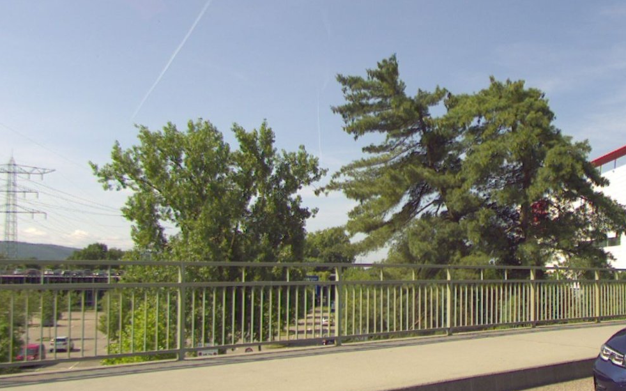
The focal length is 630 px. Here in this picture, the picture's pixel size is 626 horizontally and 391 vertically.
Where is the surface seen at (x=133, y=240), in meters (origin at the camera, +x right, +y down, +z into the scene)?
(-13.31, 3.33, 49.03)

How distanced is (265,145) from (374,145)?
76.3ft

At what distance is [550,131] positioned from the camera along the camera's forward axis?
20.8 metres

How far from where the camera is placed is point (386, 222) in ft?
87.7

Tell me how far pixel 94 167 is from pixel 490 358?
42595mm

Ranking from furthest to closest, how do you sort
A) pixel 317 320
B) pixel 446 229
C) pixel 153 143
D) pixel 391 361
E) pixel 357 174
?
pixel 153 143, pixel 357 174, pixel 446 229, pixel 317 320, pixel 391 361

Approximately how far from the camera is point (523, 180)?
22.5 metres

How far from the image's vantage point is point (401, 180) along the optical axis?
23.1m

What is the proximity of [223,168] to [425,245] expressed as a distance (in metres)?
32.9

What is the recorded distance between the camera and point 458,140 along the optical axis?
932 inches

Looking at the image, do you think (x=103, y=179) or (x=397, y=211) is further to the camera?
(x=103, y=179)

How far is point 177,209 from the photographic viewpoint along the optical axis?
46.8 meters

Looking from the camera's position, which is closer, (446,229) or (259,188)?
(446,229)

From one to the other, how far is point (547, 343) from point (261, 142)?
38437 millimetres

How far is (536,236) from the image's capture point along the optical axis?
819 inches

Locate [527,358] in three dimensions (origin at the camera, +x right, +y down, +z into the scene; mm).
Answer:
(2773, 2018, 7826)

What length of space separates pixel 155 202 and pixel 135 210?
163 inches

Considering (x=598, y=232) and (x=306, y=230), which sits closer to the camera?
(x=598, y=232)

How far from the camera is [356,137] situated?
89.3 feet

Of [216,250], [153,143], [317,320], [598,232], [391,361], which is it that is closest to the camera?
[391,361]

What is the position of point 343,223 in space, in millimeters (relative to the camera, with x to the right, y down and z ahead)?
(1356, 1177, 27314)

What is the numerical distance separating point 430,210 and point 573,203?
520 centimetres

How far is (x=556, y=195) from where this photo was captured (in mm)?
20731
